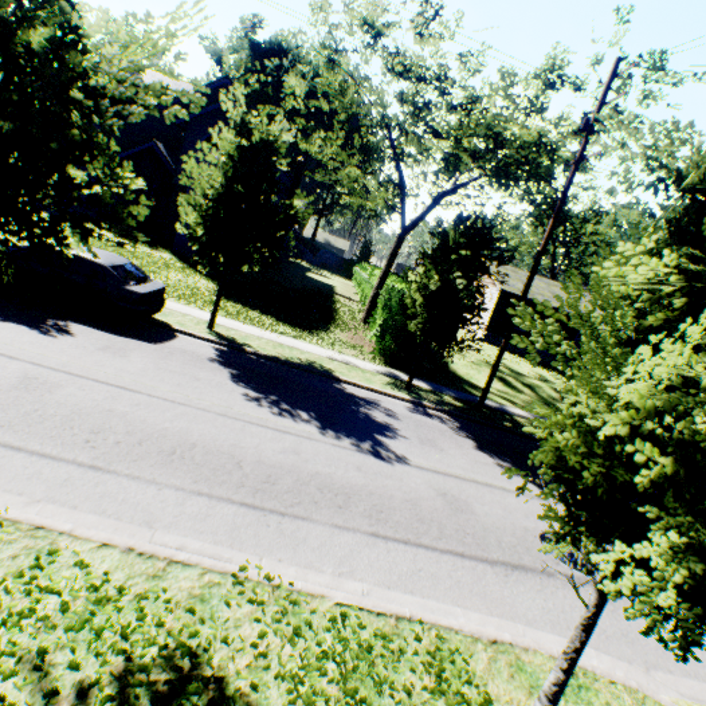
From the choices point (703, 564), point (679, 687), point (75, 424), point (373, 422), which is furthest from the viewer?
point (373, 422)

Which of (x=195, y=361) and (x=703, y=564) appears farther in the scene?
(x=195, y=361)

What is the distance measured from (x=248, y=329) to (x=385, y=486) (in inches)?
379

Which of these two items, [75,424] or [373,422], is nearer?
[75,424]

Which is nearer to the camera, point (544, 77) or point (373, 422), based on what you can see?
point (373, 422)

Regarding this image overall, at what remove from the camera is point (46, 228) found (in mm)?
3844

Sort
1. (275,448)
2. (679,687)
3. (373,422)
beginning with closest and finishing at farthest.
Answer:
1. (679,687)
2. (275,448)
3. (373,422)

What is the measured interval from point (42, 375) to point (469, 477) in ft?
29.4

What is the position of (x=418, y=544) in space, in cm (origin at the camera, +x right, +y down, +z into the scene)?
(102, 298, 687)

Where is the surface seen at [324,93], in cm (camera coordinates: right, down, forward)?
(-415, -3756, 6040)

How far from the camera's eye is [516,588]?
6.58m

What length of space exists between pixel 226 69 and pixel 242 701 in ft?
254

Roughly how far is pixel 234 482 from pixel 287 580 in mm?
2102

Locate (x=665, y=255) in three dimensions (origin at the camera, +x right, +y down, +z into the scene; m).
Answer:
(2.50, -0.78, 3.39)

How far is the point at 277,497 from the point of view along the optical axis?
269 inches

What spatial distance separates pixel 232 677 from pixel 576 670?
409 centimetres

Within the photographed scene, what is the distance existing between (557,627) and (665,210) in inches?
218

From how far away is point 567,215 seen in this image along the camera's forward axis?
5702 cm

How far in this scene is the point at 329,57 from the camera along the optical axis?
2316 inches

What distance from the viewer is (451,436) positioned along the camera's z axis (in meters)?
12.2

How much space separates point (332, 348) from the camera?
17752mm

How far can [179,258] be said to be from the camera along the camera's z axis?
2360 cm

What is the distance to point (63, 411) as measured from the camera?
718 centimetres
